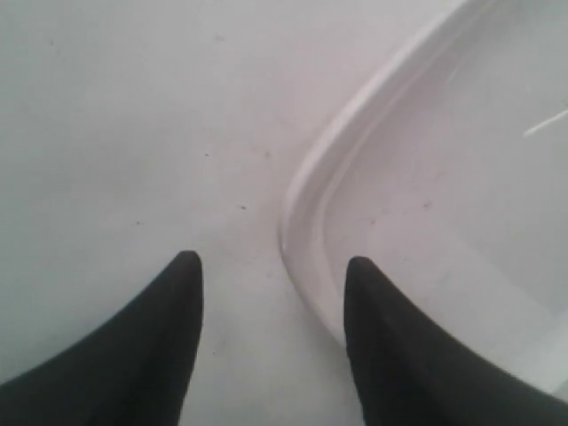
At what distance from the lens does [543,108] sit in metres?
0.162

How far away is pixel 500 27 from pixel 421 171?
5.2 centimetres

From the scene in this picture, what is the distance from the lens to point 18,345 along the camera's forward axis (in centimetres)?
13.1

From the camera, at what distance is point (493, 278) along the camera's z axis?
191mm

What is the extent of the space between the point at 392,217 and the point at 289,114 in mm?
58

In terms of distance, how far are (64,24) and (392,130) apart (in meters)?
0.098

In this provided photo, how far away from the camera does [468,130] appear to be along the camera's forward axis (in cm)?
15.4

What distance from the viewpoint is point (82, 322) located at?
13.5 centimetres

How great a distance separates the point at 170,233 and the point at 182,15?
0.061m

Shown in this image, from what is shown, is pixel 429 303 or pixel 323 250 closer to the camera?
pixel 323 250

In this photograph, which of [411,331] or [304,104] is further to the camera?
[304,104]

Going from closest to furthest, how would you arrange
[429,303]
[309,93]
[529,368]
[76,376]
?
1. [76,376]
2. [309,93]
3. [429,303]
4. [529,368]

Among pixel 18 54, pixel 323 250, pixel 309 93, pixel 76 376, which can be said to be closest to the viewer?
pixel 76 376

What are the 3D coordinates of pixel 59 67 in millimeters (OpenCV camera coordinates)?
(-53, -30, 105)

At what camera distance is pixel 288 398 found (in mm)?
181

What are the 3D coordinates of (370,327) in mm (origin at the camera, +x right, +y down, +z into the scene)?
(19, 30, 98)

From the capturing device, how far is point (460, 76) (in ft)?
0.472

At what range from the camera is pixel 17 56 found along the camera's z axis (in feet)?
0.334

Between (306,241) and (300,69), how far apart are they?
0.058 metres

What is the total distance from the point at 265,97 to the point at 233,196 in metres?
0.032

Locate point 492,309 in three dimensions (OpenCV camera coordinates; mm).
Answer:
(95, 53, 200)

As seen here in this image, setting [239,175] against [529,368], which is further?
[529,368]

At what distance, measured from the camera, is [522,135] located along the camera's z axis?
163 millimetres
